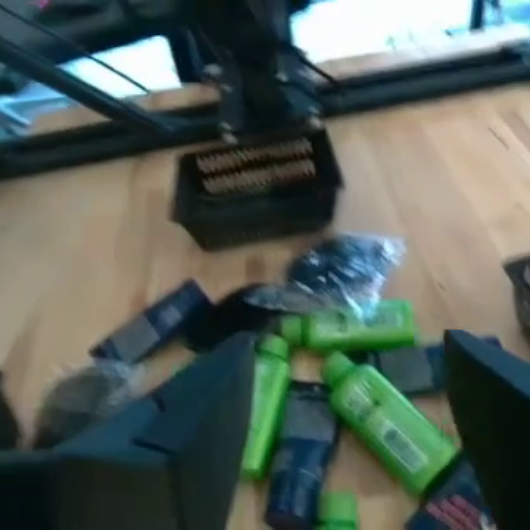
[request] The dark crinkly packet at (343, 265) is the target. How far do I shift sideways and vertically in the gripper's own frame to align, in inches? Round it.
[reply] right 1 / down 3
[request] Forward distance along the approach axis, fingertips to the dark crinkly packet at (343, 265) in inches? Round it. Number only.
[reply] 11
